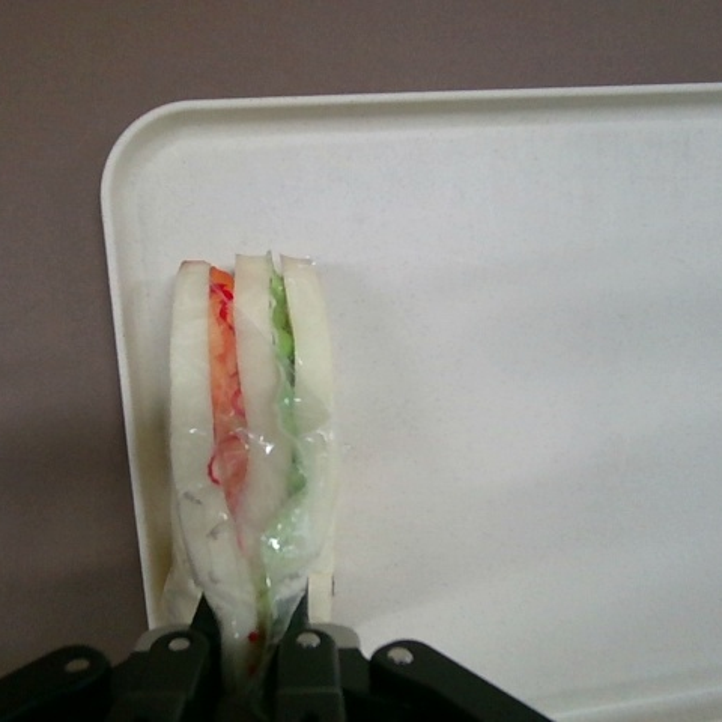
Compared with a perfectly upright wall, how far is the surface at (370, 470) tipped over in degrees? 88
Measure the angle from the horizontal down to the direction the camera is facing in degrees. 81
